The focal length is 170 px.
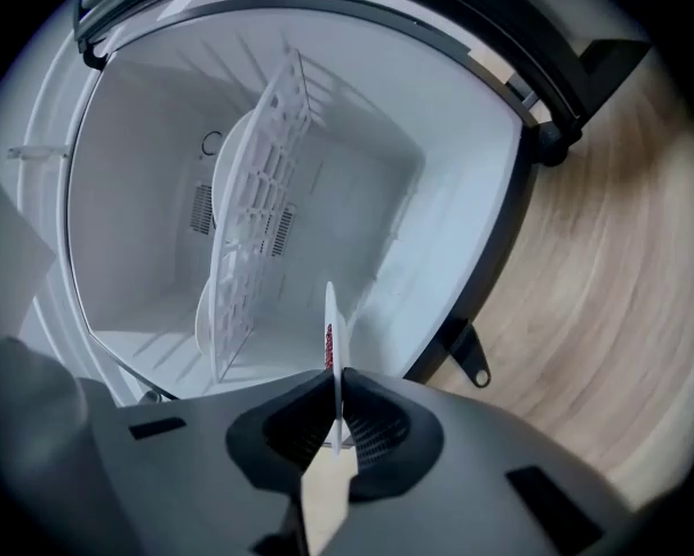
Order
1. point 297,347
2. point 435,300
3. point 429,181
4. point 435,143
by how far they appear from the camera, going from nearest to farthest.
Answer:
point 435,300 < point 435,143 < point 429,181 < point 297,347

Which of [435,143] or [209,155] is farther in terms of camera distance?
[209,155]

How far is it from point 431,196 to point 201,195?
14.48 inches

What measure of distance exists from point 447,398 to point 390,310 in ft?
0.39

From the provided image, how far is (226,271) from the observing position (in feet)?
0.48

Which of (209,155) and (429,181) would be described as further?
(209,155)

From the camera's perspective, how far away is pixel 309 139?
0.23 m

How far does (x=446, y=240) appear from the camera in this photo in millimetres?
128

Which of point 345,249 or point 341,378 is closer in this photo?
point 341,378

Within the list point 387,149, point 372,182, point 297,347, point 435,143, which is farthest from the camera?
point 297,347

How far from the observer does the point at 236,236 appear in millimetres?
143

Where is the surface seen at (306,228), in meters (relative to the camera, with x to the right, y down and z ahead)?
(-0.068, -0.085, 0.284)

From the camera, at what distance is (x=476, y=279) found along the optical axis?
107 millimetres

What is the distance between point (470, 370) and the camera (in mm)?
103

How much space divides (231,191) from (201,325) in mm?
128

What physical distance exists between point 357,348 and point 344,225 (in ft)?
0.64

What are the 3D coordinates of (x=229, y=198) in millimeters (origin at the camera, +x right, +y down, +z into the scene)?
(-87, -60, 108)

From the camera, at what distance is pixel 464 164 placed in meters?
0.12

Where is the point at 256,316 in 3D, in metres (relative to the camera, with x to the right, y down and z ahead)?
(-0.174, 0.073, 0.305)

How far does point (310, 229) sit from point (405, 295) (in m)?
0.20

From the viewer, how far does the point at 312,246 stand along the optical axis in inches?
11.63

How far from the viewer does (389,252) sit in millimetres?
227

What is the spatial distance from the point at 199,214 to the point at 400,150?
1.153 ft
